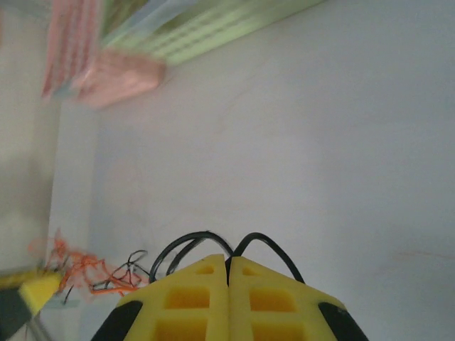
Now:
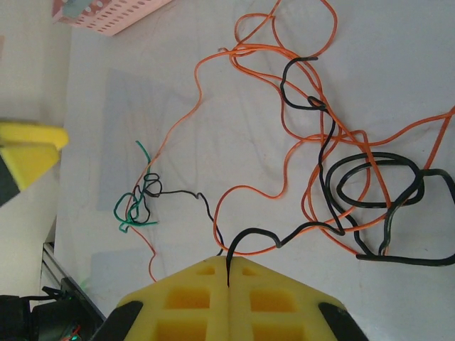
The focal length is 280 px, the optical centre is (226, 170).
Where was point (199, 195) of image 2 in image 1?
hidden
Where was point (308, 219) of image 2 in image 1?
hidden
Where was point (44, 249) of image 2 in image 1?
hidden
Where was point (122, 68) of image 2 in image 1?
[110, 139]
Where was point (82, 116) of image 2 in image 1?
[71, 176]
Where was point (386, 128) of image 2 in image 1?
[351, 255]
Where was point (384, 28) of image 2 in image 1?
[344, 160]
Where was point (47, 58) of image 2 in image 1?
[37, 115]
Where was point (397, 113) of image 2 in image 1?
[359, 243]
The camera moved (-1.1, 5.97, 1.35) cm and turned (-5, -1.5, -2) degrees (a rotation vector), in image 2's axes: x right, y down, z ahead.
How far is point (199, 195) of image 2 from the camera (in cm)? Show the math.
Match in image 1: hidden, so can't triangulate
Depth ≈ 26.1 cm
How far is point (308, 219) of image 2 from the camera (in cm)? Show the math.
Match in image 1: hidden, so can't triangulate
Depth ≈ 17.7 cm
